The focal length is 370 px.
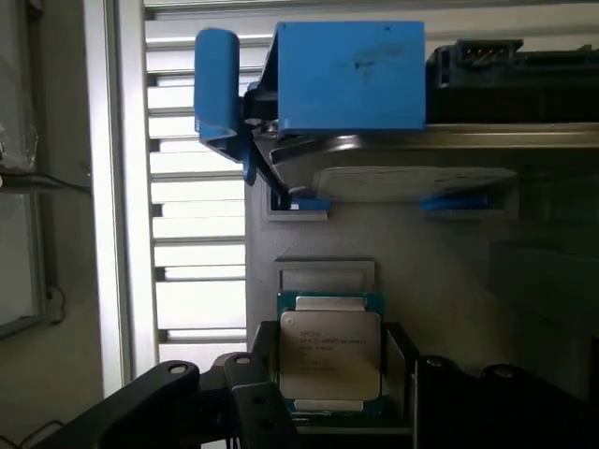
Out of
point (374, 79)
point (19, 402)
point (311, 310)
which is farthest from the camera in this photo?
point (19, 402)

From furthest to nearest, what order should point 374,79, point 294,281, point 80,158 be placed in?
point 80,158 → point 294,281 → point 374,79

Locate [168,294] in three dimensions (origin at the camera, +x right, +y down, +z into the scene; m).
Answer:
(-0.082, 0.041, 0.231)

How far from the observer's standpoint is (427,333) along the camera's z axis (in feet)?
0.715

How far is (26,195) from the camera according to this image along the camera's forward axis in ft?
3.138

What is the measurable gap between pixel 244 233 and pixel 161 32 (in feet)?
0.440

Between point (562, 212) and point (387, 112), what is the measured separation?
19.5 centimetres

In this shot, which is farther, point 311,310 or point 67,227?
point 67,227

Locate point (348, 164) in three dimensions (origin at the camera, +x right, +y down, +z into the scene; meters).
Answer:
(0.012, -0.016, 0.091)

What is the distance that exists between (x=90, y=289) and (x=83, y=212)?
224 mm

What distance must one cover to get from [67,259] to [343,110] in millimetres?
1216

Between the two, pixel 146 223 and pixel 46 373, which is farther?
pixel 46 373

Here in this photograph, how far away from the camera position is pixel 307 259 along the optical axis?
21.8 centimetres

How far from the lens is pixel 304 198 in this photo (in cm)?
19.4

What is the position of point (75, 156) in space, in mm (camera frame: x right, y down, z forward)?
(-627, -203, 1025)

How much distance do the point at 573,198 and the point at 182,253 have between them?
225 mm

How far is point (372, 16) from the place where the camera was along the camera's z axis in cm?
21.9

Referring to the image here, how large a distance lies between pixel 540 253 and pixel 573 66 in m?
0.121

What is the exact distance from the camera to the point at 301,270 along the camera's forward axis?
21.0cm

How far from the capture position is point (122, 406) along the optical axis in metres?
0.080

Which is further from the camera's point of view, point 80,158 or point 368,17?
point 80,158

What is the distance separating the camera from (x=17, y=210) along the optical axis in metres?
0.940

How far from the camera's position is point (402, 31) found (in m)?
0.064
